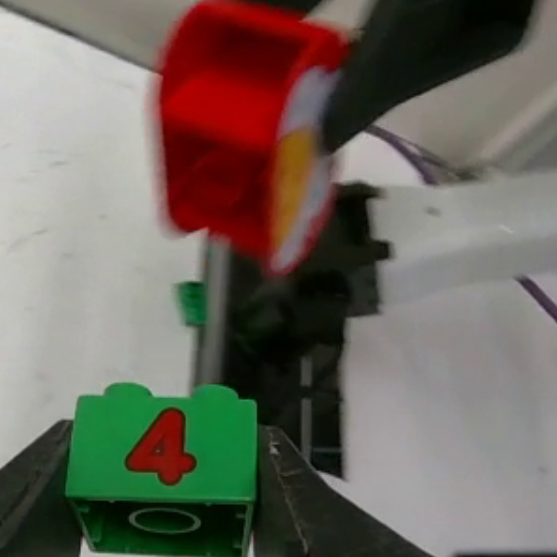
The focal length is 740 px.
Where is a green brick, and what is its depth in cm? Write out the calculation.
Position in the image: (130, 514)
Opposite edges: (69, 466), (256, 474)
Apparent span = sqrt((256 - 69)^2 + (474 - 466)^2) = 187 px
Actual span: about 3.0 cm
Distance = focal length * actual span / apparent span = 740 * 3.0 / 187 = 11.9 cm
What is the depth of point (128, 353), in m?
0.53
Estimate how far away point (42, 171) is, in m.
0.56
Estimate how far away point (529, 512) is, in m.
0.63
